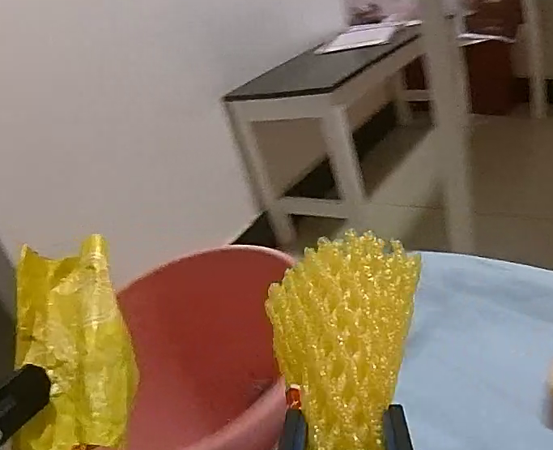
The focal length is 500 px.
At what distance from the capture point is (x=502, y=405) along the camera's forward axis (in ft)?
0.83

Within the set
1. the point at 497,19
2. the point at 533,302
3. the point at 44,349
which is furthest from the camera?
the point at 497,19

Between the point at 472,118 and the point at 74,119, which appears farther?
the point at 472,118

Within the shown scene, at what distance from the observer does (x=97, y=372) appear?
0.18 m

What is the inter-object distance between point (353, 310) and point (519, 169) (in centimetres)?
147.2

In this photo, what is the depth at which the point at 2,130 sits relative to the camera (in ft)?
2.58

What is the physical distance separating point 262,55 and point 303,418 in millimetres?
1298

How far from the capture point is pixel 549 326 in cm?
28.4

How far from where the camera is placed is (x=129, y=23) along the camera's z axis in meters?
0.96

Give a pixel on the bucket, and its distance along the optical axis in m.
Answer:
(195, 382), 0.473 m

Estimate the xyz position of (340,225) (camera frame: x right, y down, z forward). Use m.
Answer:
(0.176, 0.002, 1.375)

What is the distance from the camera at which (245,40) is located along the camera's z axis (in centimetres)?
125.1

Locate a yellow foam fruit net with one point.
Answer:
[346,364]

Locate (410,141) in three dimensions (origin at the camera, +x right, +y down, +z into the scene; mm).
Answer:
(481, -313, 1763)

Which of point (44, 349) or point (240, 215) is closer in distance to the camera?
point (44, 349)

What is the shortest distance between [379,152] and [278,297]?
1659 millimetres

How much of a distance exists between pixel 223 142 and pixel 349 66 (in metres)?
0.35

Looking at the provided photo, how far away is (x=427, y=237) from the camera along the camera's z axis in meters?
1.24

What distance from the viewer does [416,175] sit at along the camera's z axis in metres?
1.53
